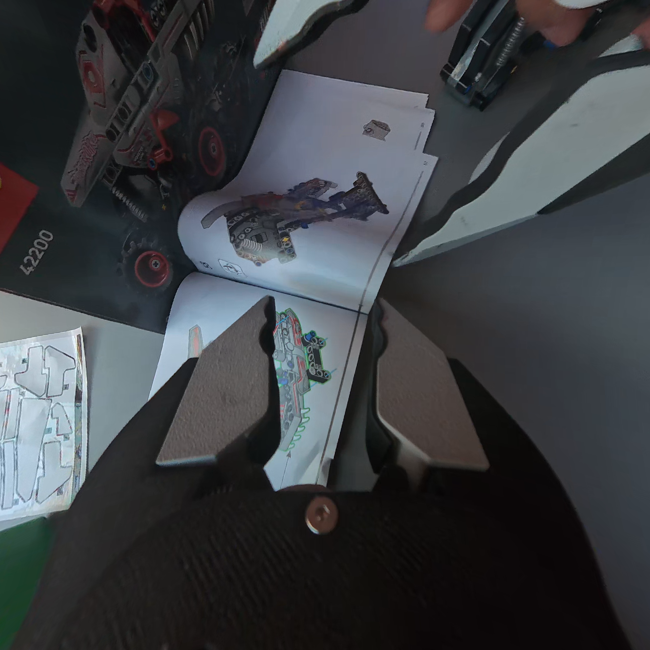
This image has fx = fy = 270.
<question>Does pixel (224,136) or pixel (131,210) sit farther from the camera? Reply in plain English.</question>
<answer>Pixel (224,136), by depth.</answer>
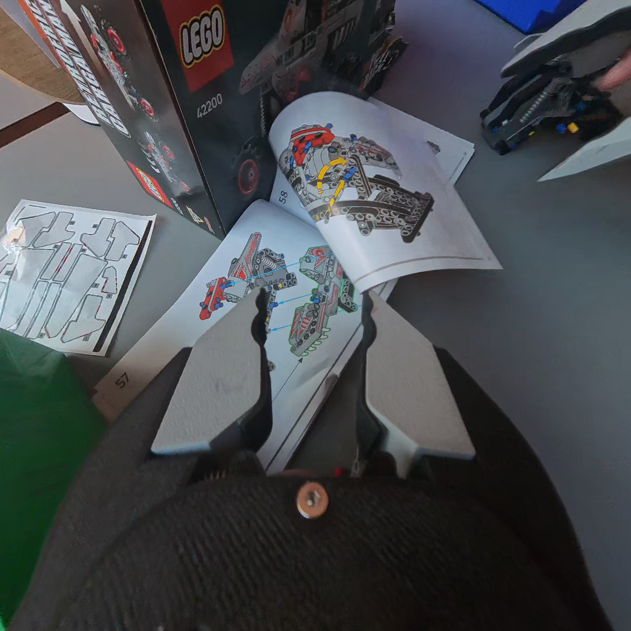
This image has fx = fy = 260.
<question>Does pixel (8,382) or pixel (30,207) sit farther from the camera? Reply in plain English.</question>
<answer>Pixel (30,207), by depth.</answer>
